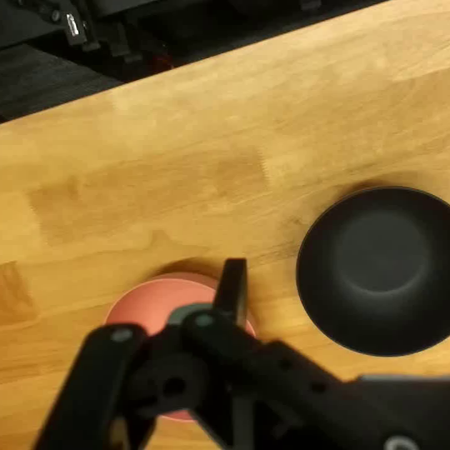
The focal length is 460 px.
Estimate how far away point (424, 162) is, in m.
0.46
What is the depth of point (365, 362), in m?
0.53
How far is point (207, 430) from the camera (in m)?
0.11
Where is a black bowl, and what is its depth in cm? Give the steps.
Pixel: (389, 263)
Endpoints: (389, 187), (389, 355)
Span in the image = 355 - 187 = 168 px
Real span ≈ 16.6 cm
Distance from the camera = focal length * real span / span in the image = 460 * 16.6 / 168 = 45.5 cm
